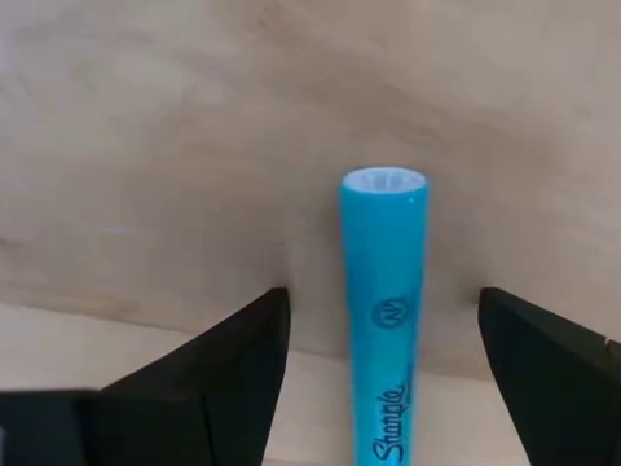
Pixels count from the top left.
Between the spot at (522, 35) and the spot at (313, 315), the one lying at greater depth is the spot at (313, 315).
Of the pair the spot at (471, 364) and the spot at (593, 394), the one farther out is the spot at (471, 364).
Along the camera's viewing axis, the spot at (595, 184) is 9.8 cm out.
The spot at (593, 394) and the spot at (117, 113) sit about 10.5 cm from each other.
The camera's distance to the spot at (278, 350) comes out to 9.4 cm.
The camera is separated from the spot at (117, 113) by 9.4 cm.
